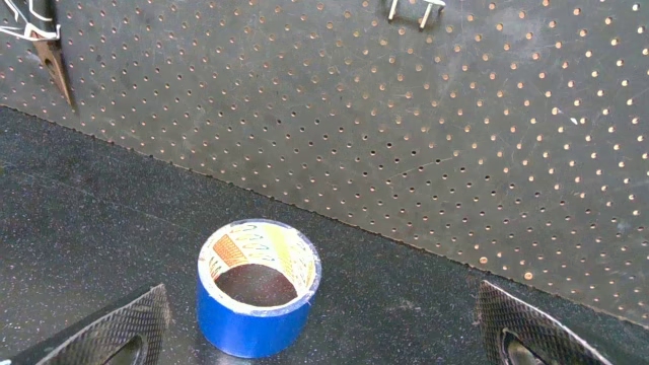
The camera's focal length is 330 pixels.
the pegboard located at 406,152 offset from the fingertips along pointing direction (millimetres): 239
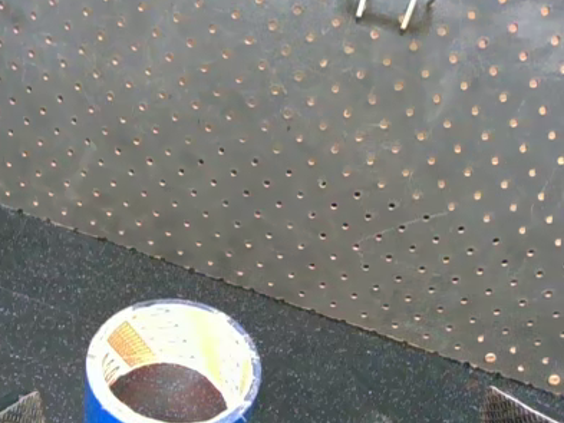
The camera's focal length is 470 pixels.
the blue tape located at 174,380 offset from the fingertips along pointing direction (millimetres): 145
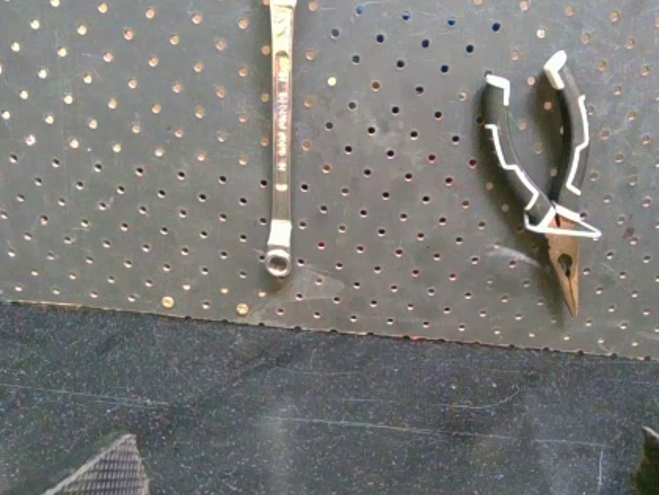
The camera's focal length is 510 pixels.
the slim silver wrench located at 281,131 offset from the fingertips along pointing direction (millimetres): 228
